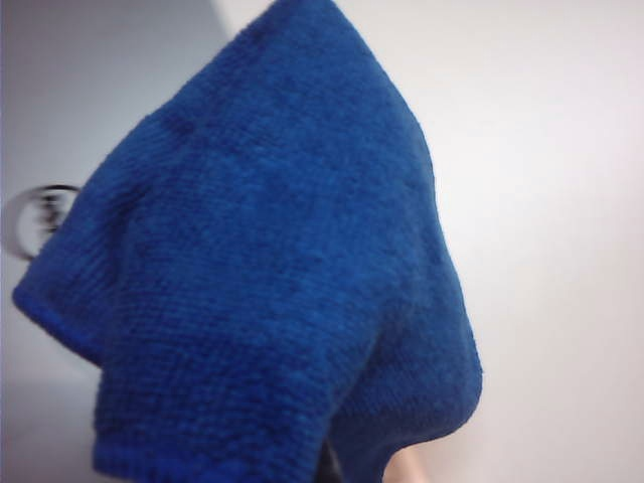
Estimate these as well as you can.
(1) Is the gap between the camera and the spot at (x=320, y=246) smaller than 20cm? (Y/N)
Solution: Y
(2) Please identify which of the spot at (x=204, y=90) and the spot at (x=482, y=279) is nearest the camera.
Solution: the spot at (x=204, y=90)
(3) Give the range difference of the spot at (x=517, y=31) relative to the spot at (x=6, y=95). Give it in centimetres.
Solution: Just about 11.0cm.
